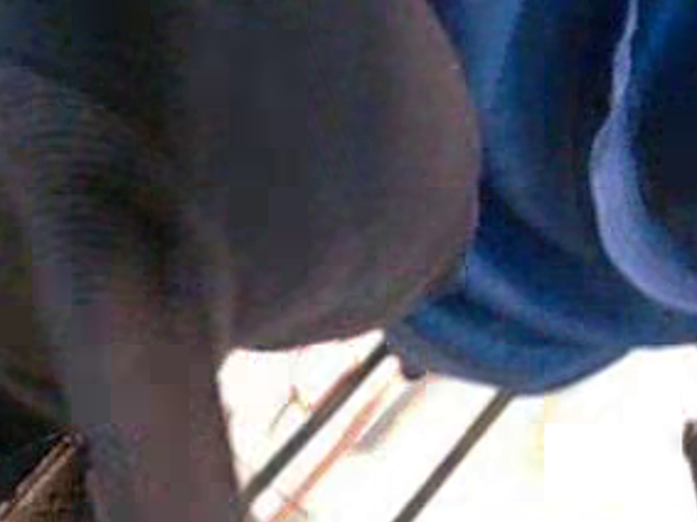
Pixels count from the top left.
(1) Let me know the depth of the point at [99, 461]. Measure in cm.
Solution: 10.0 centimetres
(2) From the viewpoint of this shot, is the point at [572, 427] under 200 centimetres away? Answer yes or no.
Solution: yes
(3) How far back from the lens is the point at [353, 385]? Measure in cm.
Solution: 85.8 centimetres
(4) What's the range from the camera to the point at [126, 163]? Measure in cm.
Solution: 9.6 centimetres
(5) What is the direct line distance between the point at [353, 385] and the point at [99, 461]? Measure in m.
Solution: 0.763 metres
